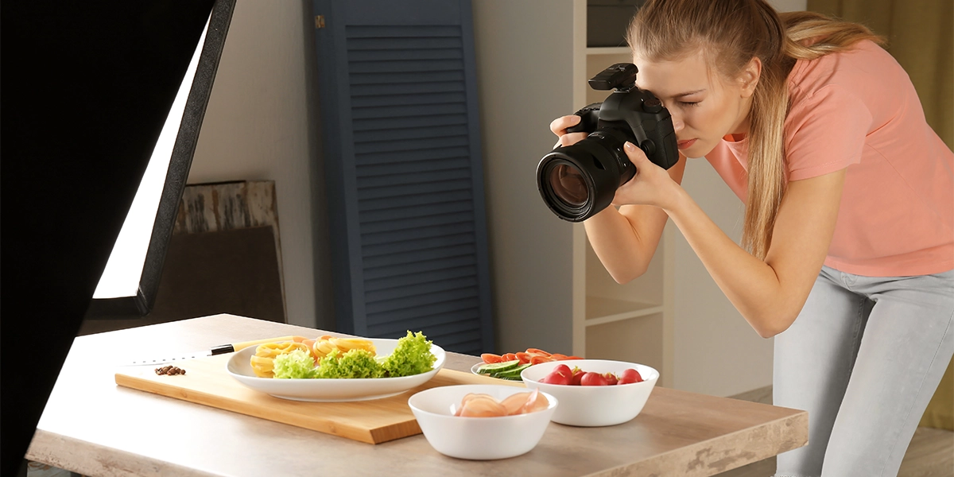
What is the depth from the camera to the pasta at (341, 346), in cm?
203.0
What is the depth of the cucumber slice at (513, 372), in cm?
204.8
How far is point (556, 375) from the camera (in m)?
1.865
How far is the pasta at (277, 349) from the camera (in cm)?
203.5
